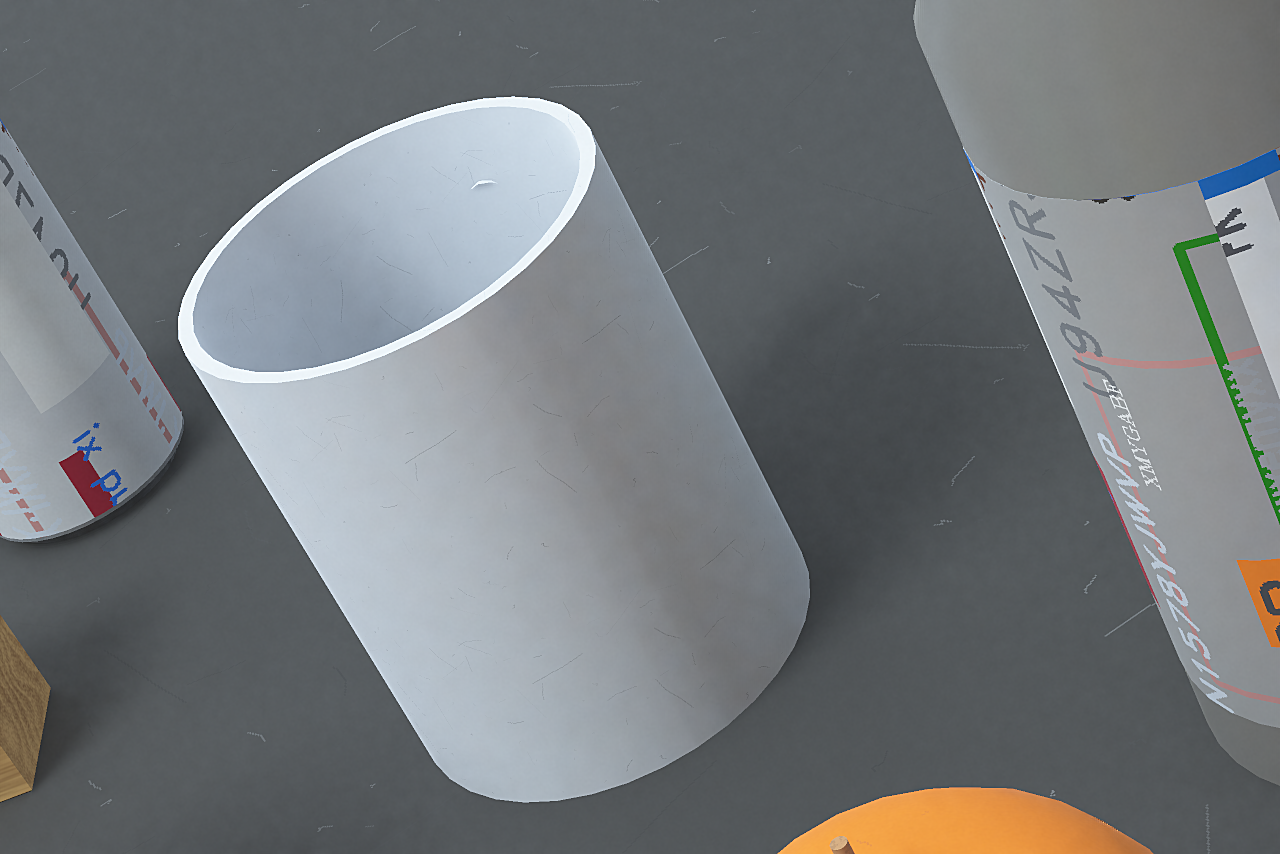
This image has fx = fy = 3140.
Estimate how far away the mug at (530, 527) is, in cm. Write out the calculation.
Actual size: about 13.1 cm
Edge pixels: (341, 148), (652, 771)
Size in pixels = sqrt((652 - 341)^2 + (771 - 148)^2) = 696 px
Depth = focal length * actual size / size in pixels = 3140 * 13.1 / 696 = 59.1 cm
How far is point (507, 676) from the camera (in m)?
0.57
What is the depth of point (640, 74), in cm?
80.4
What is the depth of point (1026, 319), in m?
0.65
